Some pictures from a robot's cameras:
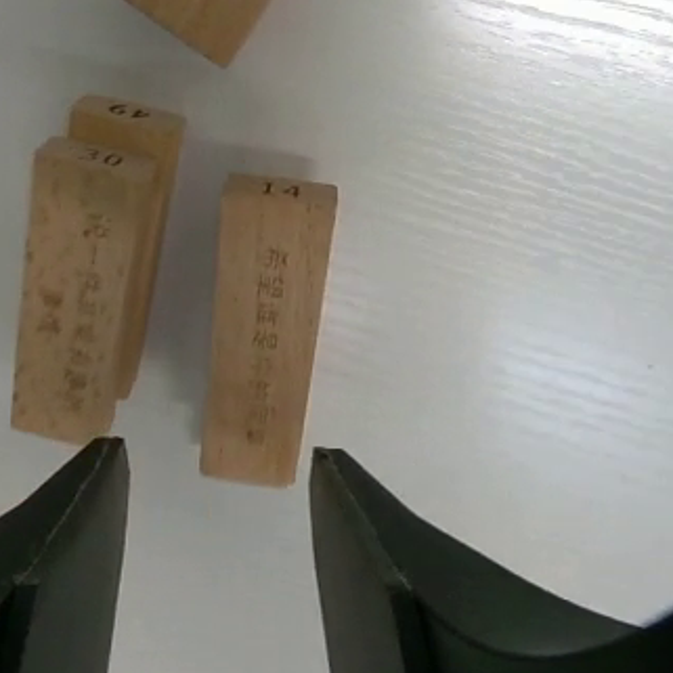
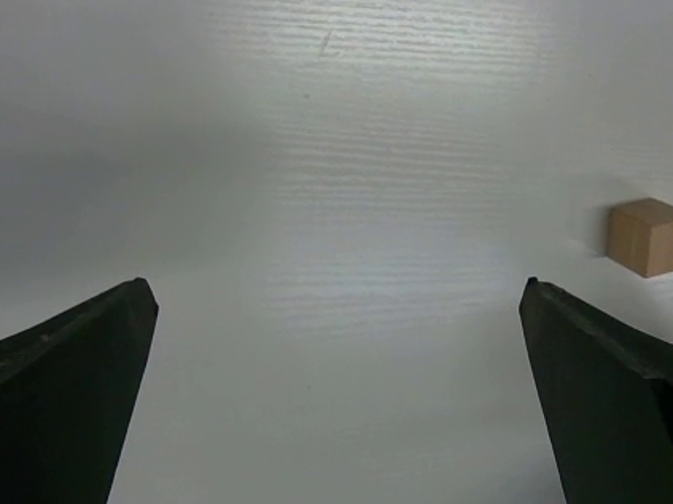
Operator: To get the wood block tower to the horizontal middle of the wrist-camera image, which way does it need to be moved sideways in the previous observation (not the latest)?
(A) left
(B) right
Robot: B
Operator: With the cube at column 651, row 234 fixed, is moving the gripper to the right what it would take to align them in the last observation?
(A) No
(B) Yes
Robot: B
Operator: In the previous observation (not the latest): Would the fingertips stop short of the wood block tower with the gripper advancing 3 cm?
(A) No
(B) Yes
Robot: B
